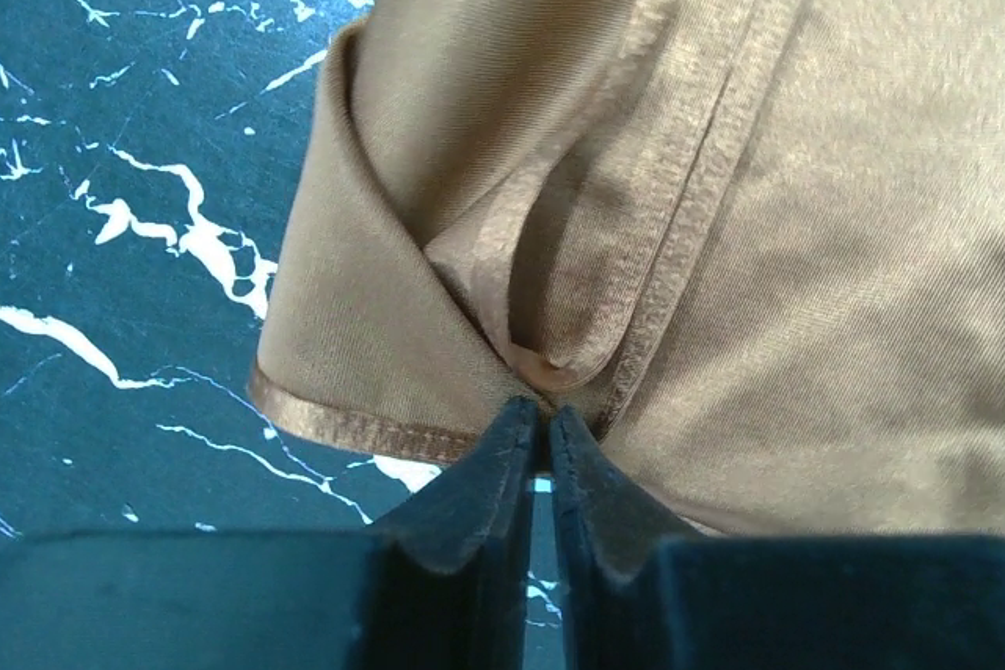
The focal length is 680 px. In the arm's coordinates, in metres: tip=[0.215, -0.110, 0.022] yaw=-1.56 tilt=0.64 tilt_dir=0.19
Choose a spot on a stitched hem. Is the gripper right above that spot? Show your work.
Stitched hem: pixel (348, 429)
Spot straight below the gripper: (539, 413)
Gap right in the picture ≈ -0.039 m
Gap up in the picture ≈ -0.001 m
Picture right, in the arm's axes = (cos(yaw), sin(yaw)) = (cos(-1.56), sin(-1.56)) = (0.011, -1.000)
Picture up, in the arm's axes = (-sin(yaw), cos(yaw)) = (1.000, 0.011)
Move = gap right * picture right + gap up * picture up = -0.039 * (0.011, -1.000) + (-0.001) * (1.000, 0.011) = (-0.001, 0.039) m
Target = tip + move = (0.215, -0.110) + (-0.001, 0.039) = (0.214, -0.071) m
Length of the move = sqrt((-0.001)^2 + 0.039^2) = 0.039 m
Lined up (within 0.02 m)? 0.039 >= 0.02, so no
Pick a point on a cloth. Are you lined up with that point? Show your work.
Cloth: pixel (759, 200)
Spot straight below the gripper: (539, 413)
Gap right in the picture ≈ 0.044 m
Gap up in the picture ≈ 0.047 m
Picture right, in the arm's axes = (cos(yaw), sin(yaw)) = (cos(-1.56), sin(-1.56)) = (0.011, -1.000)
Picture up, in the arm's axes = (-sin(yaw), cos(yaw)) = (1.000, 0.011)
Move = gap right * picture right + gap up * picture up = 0.044 * (0.011, -1.000) + 0.047 * (1.000, 0.011) = (0.047, -0.043) m
Target = tip + move = (0.215, -0.110) + (0.047, -0.043) = (0.262, -0.153) m
Length of the move = sqrt(0.047^2 + (-0.043)^2) = 0.064 m
Lined up (within 0.02 m)? 0.064 >= 0.02, so no
